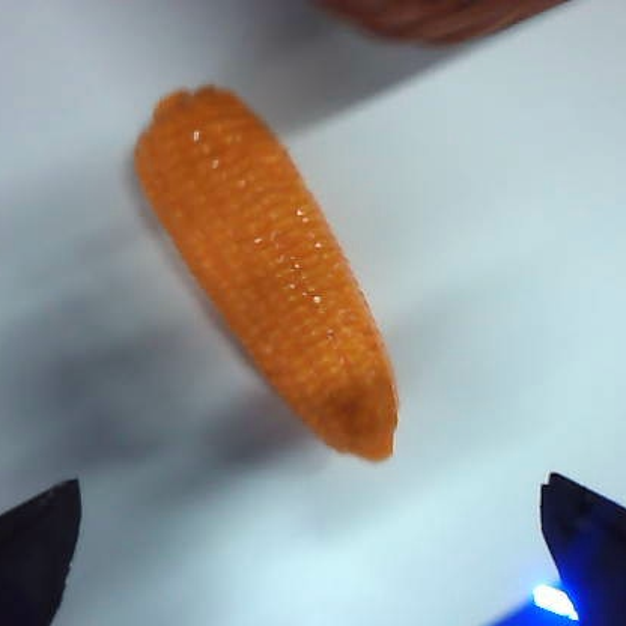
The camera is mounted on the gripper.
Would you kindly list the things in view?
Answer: In view are an ear of corn, part of a reddish-brown object at the top edge, a pale surface, the dark tips of a gripper and a bright blue light in the lower right corner.
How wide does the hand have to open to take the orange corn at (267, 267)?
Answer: 45 millimetres
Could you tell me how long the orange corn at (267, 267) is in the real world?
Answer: 141 millimetres
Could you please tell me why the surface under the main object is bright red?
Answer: The surface is actually a pale white or light grey, not bright red.
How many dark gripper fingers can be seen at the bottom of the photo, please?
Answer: There are two dark gripper fingers visible.
